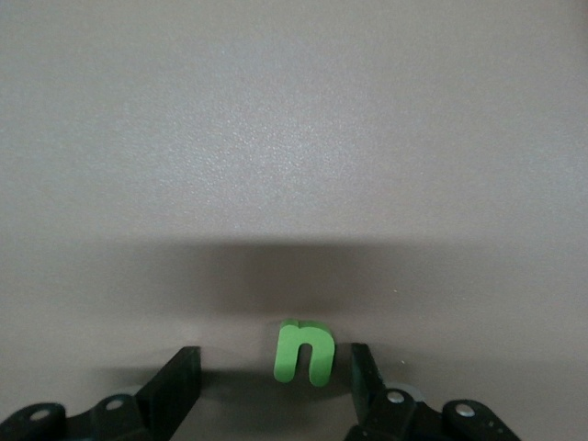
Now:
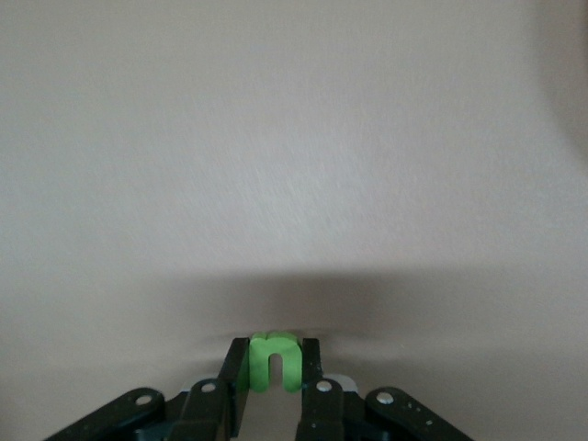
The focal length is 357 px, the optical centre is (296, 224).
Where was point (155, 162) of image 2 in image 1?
[114, 38]
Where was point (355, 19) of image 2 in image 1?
out of view
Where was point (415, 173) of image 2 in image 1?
[429, 89]
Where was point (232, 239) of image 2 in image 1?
[205, 145]
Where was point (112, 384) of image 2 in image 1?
[44, 307]
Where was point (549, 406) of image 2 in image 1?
[538, 361]
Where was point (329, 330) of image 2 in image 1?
[310, 262]
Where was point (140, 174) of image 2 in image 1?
[92, 51]
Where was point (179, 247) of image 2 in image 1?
[138, 149]
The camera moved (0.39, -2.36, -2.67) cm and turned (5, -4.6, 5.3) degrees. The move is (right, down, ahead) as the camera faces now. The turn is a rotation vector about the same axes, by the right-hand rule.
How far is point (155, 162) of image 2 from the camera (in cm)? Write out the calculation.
Same point in image 1: (114, 38)
Lens distortion: small
Corrected for the turn = (114, 38) rotated by (-5, 4.6, -5.3) degrees = (141, 97)
Disparity in y = 97 − 162 = -65 px
Pixels from centre = 97 − 224 = -127 px
Depth = (focal length × move down − pixels from centre × move ahead) / disparity = (357 × (-2.36) − (-127) × (-2.67)) / (-65) = (-842.52 − 339.09) / (-65) = -1181.61 / (-65) = 18.2 cm
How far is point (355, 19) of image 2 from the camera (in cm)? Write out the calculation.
Same point in image 1: out of view, so can't triangulate
Estimated depth ≈ 17.9 cm
